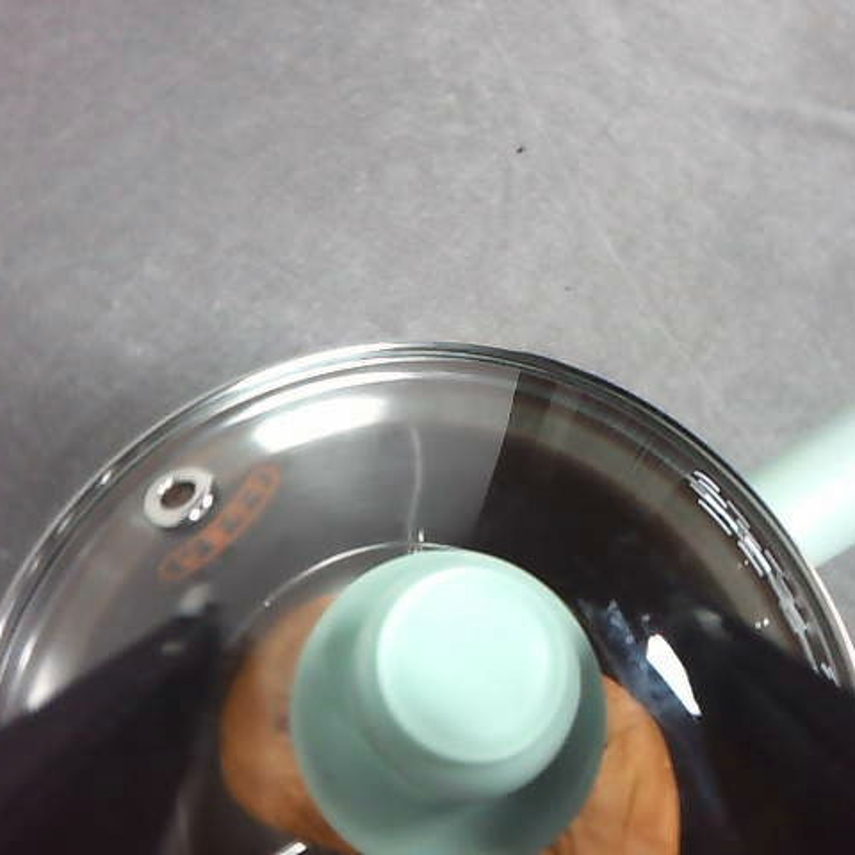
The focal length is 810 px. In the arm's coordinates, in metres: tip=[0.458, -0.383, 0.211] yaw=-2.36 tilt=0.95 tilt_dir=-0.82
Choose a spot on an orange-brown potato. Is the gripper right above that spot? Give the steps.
Orange-brown potato: at (631, 784)
Where the gripper would land: (456, 622)
Offset right in the picture ≈ 0.033 m
Offset up in the picture ≈ -0.016 m
Picture right, in the arm's axes = (cos(yaw), sin(yaw)) = (cos(-2.36), sin(-2.36)) = (-0.710, -0.704)
Picture up, in the arm's axes = (-sin(yaw), cos(yaw)) = (0.704, -0.710)
Move = offset right × picture right + offset up × picture up = 0.033 × (-0.710, -0.704) + (-0.016) × (0.704, -0.710) = (-0.035, -0.012) m
Goal = tip + move = (0.458, -0.383) + (-0.035, -0.012) = (0.423, -0.395) m
Distance to move = √((-0.035)² + (-0.012)²) = 0.037 m
Lined up (within 0.02 m)? 0.037 ≥ 0.02, so no
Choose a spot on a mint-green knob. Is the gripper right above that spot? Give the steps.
Mint-green knob: at (465, 670)
Where the gripper would land: (456, 622)
Offset right in the picture ≈ 0.001 m
Offset up in the picture ≈ -0.012 m
Picture right, in the arm's axes = (cos(yaw), sin(yaw)) = (cos(-2.36), sin(-2.36)) = (-0.710, -0.704)
Picture up, in the arm's axes = (-sin(yaw), cos(yaw)) = (0.704, -0.710)
Move = offset right × picture right + offset up × picture up = 0.001 × (-0.710, -0.704) + (-0.012) × (0.704, -0.710) = (-0.009, 0.008) m
Goal = tip + move = (0.458, -0.383) + (-0.009, 0.008) = (0.449, -0.375) m
Distance to move = √((-0.009)² + 0.008²) = 0.012 m
Lined up (within 0.02 m)? 0.012 < 0.02, so yes
